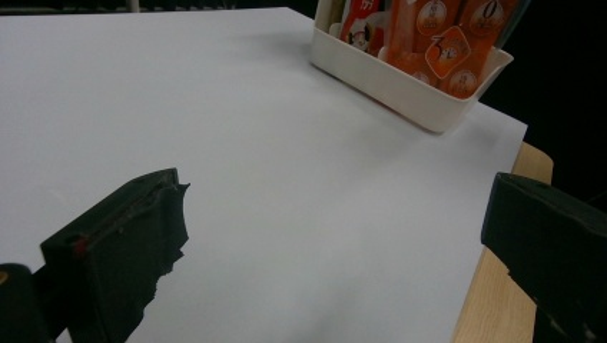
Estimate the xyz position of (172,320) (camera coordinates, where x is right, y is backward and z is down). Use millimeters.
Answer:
(-62, -147, 72)

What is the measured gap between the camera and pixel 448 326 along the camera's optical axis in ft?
0.602

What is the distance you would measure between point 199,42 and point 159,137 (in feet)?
0.705

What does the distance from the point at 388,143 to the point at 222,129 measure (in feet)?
0.563

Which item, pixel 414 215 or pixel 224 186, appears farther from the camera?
pixel 414 215

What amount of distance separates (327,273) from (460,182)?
0.193 metres

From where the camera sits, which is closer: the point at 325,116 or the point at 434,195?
the point at 434,195

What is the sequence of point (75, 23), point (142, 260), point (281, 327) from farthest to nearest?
point (75, 23) > point (281, 327) > point (142, 260)

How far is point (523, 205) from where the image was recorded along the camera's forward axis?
0.248 feet

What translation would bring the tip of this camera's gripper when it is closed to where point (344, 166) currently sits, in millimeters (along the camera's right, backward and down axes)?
(27, -165, -11)

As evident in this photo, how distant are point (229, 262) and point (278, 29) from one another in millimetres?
460

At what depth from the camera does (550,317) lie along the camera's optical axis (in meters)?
0.066

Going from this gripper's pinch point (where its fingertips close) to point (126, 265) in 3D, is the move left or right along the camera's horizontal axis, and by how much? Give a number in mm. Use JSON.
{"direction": "left", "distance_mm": 47}

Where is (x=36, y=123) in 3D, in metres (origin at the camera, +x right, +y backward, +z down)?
(-0.190, -0.220, -0.034)

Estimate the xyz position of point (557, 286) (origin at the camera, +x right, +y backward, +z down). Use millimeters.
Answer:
(54, -65, 25)

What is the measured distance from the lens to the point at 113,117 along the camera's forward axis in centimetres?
24.7

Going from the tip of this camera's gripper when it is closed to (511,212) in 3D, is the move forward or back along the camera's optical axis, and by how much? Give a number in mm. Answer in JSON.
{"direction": "back", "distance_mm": 34}

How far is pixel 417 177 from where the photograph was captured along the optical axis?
29.4cm

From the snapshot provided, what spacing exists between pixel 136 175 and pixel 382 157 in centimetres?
21.5

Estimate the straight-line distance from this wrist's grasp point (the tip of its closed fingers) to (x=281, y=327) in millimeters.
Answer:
89

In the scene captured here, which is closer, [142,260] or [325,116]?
[142,260]

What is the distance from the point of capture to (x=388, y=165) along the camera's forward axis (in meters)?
0.298

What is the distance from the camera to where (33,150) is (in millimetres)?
201

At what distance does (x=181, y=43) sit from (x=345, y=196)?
0.293 m

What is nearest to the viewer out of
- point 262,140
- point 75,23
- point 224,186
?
point 224,186

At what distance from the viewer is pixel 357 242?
0.703 feet

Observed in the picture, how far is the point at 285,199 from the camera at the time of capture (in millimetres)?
228
